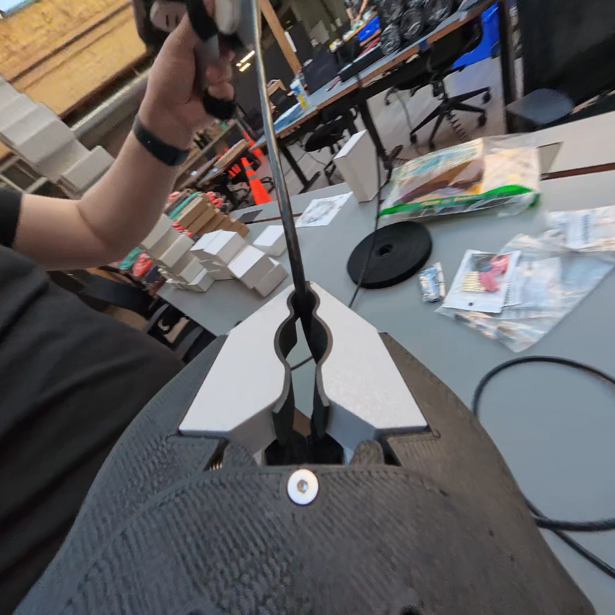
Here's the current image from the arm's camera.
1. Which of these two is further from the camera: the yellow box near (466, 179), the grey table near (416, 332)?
yellow box
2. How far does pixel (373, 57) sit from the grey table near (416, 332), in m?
2.181
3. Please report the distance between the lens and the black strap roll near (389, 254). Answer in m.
0.558
